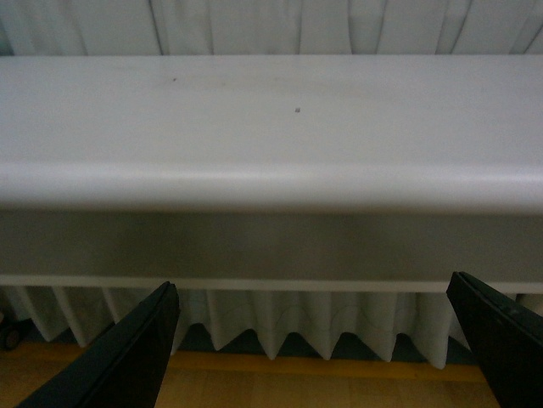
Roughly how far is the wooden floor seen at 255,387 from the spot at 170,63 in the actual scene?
71.4 centimeters.
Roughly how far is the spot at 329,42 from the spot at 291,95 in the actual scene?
14.8 centimeters.
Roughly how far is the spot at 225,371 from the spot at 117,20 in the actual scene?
76.0 centimeters.
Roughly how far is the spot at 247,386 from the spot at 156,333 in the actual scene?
81.5 centimeters.
